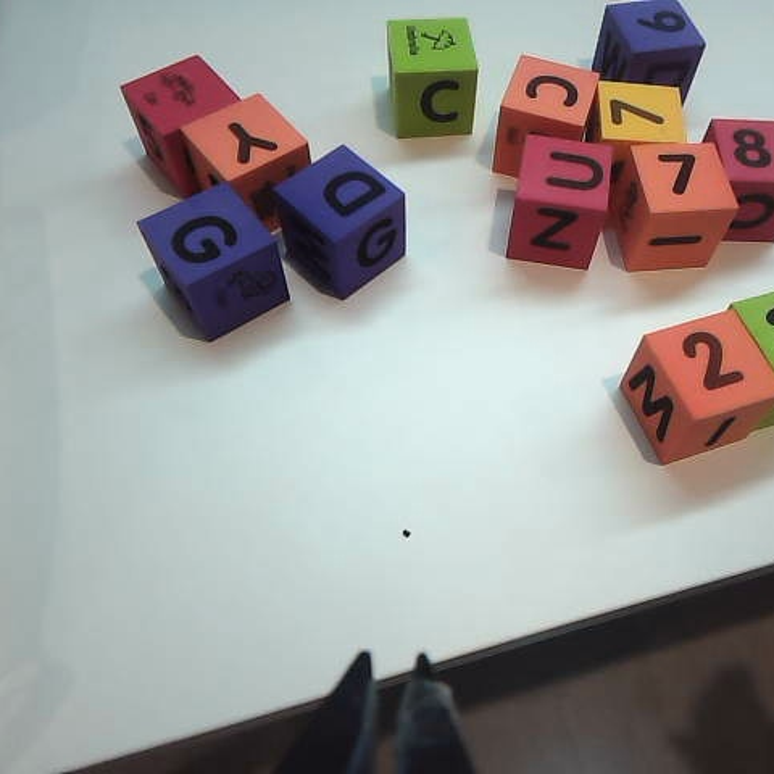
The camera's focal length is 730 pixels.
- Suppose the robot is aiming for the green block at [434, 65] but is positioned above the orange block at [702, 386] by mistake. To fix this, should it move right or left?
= left
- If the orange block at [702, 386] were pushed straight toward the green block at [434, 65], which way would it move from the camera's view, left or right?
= left
